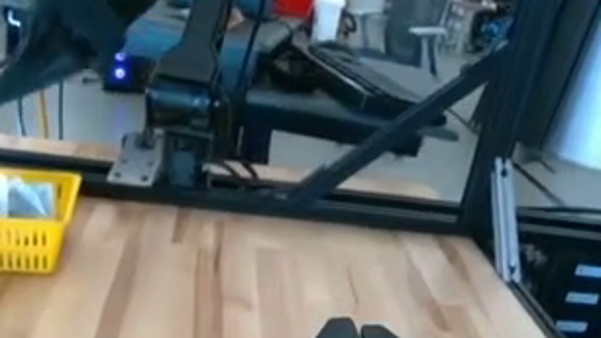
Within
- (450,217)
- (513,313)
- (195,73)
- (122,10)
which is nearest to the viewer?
(122,10)

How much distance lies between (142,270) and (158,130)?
200 millimetres

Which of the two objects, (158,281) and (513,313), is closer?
(158,281)

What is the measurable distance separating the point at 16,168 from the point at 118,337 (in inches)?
14.20

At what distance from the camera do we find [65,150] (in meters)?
0.807

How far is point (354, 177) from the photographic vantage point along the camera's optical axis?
0.865m

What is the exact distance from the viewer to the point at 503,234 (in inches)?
28.19

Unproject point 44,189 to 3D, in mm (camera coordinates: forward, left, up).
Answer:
(584, 234, -20)

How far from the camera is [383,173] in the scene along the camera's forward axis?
0.923 metres

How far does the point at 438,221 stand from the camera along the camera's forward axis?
0.777 metres

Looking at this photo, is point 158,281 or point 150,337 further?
point 158,281

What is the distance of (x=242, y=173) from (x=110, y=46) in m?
0.328

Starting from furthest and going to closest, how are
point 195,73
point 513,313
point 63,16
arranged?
point 195,73, point 513,313, point 63,16

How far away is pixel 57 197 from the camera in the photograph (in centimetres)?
61.1

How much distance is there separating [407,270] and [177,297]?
0.820ft

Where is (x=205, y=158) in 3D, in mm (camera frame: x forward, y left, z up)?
(740, 110, 11)

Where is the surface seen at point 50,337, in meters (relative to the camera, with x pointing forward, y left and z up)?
(0.469, 0.189, -0.127)

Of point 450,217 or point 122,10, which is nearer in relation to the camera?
point 122,10

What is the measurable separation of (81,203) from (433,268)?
1.273 ft

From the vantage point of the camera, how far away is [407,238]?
74.4cm

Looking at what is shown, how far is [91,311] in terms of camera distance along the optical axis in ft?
1.667

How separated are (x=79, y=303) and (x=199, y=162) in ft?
0.859

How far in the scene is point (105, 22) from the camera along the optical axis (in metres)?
0.489
